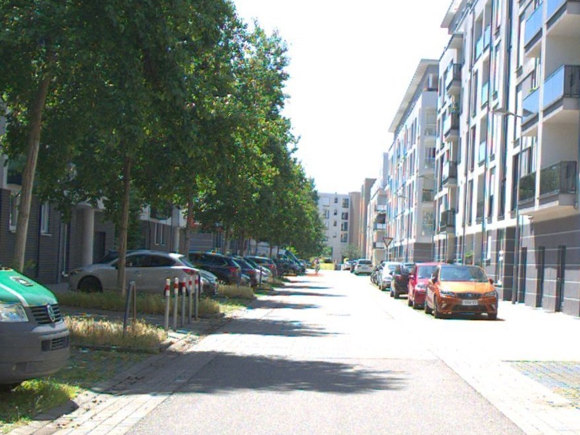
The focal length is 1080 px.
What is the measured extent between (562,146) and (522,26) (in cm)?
1049

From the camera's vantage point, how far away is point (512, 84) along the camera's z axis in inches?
1819

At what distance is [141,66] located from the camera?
19398 mm

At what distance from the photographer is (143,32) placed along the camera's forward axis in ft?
57.0

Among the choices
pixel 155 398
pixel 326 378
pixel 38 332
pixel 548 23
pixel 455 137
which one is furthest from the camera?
pixel 455 137

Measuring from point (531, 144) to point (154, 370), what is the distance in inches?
1146

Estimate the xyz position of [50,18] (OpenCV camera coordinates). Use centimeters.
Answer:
(-366, -290, 1676)

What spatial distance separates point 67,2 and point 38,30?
263 cm

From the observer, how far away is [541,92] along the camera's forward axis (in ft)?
121

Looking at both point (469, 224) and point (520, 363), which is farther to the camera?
point (469, 224)

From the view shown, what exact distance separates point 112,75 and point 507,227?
103 ft

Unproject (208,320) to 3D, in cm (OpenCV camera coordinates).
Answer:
(-190, 231, 2536)

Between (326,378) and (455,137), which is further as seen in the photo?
(455,137)

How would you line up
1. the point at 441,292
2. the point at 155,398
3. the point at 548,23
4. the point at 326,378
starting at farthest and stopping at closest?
the point at 548,23 > the point at 441,292 > the point at 326,378 > the point at 155,398

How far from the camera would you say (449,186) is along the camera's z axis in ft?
224

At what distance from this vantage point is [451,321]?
27293 millimetres

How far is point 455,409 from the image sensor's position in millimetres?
10996

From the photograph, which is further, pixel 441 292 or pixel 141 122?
pixel 441 292

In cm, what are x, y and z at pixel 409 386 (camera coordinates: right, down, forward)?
(145, 195, 1299)

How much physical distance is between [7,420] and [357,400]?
3879mm

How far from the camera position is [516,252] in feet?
139

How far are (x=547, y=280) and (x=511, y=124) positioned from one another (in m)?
10.8

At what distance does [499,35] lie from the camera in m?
50.7
